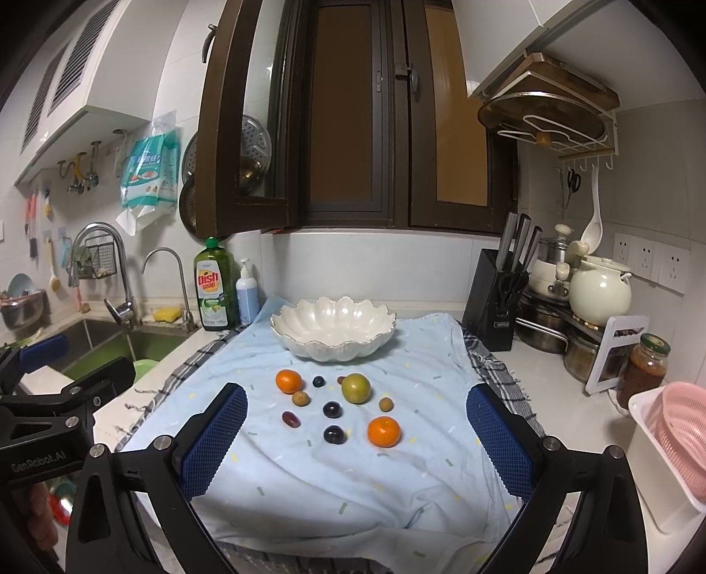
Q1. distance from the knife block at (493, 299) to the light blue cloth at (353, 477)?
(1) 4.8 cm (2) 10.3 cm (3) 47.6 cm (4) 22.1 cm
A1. 3

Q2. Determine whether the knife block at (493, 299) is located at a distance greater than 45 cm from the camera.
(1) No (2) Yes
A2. 2

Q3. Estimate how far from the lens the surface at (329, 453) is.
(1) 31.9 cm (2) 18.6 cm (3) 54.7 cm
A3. 1

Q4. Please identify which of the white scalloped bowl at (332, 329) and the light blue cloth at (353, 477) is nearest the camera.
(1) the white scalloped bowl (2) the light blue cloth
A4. 2

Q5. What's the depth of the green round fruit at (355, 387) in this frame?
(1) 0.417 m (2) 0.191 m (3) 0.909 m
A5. 1

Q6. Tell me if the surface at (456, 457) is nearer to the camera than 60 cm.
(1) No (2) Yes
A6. 2

